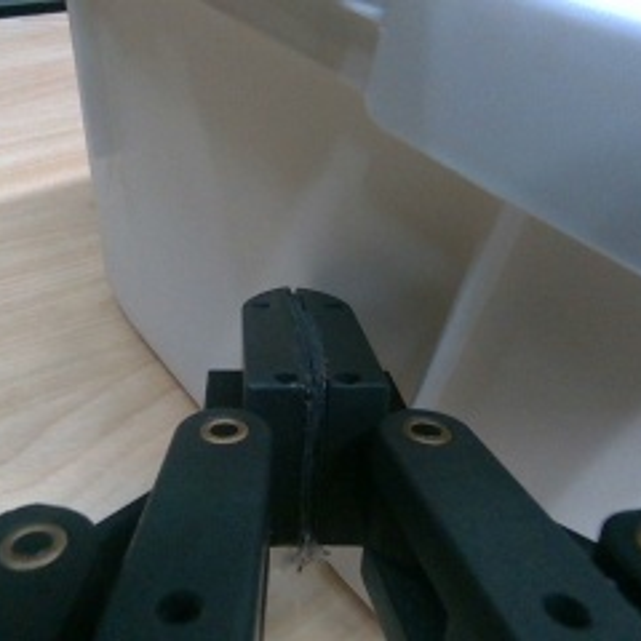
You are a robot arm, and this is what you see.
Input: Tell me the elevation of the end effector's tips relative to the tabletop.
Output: The tips are 2.4 inches up.
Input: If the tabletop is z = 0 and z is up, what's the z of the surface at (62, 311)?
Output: Its height is 0.0 inches.
